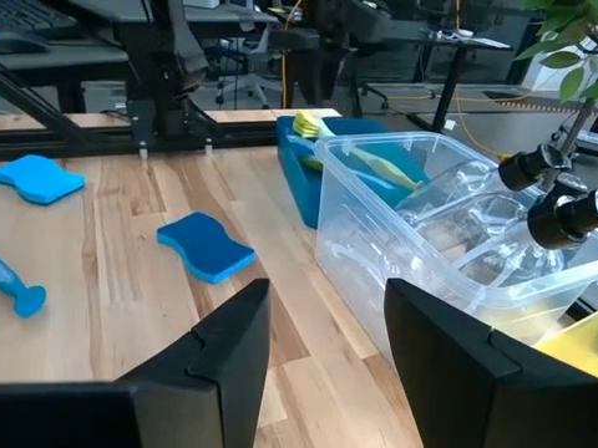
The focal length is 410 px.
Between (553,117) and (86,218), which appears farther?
(553,117)

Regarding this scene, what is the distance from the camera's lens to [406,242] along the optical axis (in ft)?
0.991

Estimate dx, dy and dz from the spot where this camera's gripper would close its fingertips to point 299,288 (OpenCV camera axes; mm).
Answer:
(-9, 53, 343)

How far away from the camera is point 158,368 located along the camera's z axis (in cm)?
6.0

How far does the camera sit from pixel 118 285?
41.6cm

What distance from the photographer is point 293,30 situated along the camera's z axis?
1.564 feet

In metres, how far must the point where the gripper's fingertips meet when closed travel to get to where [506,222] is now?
0.218

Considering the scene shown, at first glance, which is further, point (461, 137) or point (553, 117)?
point (553, 117)

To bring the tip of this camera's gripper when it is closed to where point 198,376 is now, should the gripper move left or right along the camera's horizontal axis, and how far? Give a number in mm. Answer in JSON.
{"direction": "left", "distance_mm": 24}

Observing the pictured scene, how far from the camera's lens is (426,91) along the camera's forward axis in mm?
4038

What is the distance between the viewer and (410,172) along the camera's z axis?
0.495 m

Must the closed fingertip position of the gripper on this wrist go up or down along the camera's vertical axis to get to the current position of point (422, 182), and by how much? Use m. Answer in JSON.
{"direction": "up", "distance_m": 0.070}

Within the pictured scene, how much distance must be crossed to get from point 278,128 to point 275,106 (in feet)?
8.943

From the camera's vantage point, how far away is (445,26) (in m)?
2.991

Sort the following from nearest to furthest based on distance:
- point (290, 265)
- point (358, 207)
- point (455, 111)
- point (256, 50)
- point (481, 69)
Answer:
point (358, 207), point (290, 265), point (256, 50), point (455, 111), point (481, 69)

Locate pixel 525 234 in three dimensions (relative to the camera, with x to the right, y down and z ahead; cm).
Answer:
(14.8, 0.7, 26.4)

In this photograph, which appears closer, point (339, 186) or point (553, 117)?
point (339, 186)

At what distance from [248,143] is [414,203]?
38.3cm

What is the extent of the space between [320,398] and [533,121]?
4.447m

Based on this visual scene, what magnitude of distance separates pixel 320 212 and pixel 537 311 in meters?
0.232

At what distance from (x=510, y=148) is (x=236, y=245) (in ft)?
11.021

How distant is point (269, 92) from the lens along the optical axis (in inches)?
133.89

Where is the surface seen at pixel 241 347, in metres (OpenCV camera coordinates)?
(-0.010, 0.022, 0.070)

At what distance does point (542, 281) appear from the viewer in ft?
0.901

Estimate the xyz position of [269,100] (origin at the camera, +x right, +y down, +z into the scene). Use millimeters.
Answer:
(-243, -1028, 3340)

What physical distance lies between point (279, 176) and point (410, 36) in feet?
7.629

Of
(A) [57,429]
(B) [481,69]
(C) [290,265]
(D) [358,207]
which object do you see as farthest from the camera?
(B) [481,69]
